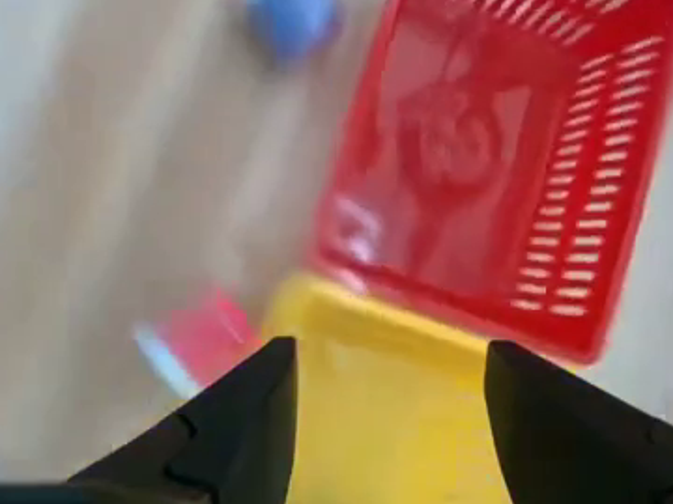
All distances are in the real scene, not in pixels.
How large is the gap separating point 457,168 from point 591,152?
0.182 ft

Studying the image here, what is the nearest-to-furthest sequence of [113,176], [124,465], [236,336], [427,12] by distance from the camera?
[124,465]
[236,336]
[113,176]
[427,12]

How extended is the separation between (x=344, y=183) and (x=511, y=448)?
0.176m

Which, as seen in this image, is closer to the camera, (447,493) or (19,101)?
(19,101)

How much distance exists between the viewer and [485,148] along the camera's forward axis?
0.272m

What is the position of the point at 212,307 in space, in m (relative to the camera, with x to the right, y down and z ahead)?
(-0.044, 0.020, 0.217)

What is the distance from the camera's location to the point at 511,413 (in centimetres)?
9.3

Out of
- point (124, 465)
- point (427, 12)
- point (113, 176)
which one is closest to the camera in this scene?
point (124, 465)

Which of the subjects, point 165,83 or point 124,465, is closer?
point 124,465

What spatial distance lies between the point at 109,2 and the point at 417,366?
0.195m

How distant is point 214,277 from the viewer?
0.799 feet

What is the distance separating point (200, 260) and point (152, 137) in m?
0.053

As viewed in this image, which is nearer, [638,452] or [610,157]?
[638,452]

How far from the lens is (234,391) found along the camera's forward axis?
0.268 ft

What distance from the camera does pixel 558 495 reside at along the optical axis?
0.257ft

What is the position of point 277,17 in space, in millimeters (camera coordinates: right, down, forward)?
(-22, -87, 226)

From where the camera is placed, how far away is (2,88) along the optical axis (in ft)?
0.757

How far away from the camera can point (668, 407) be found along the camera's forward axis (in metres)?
0.287

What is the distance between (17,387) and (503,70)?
242 millimetres

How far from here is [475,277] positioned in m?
0.267

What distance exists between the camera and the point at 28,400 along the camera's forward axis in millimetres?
226

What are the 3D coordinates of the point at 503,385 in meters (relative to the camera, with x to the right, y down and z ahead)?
(0.026, 0.021, 0.095)

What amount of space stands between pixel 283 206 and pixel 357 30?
84mm
